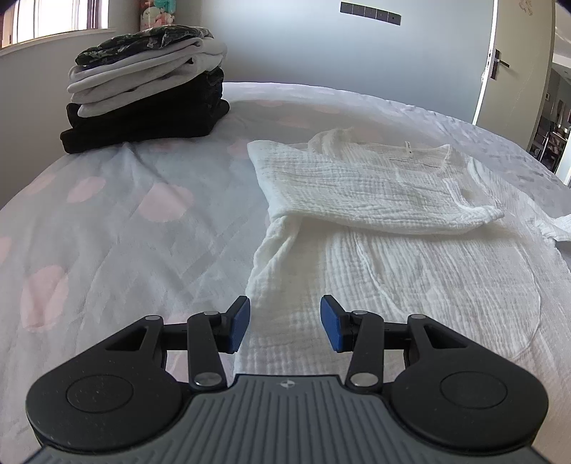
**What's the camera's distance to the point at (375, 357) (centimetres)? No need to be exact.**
About 7 centimetres.

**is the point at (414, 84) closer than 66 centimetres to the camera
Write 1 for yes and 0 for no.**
0

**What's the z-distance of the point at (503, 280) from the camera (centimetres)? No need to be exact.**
It's roughly 22 centimetres from the lens.

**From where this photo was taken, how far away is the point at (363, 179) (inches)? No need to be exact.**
About 12 inches.

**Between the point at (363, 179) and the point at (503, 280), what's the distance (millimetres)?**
Looks like 209 millimetres.

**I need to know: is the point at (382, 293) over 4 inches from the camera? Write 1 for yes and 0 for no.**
1

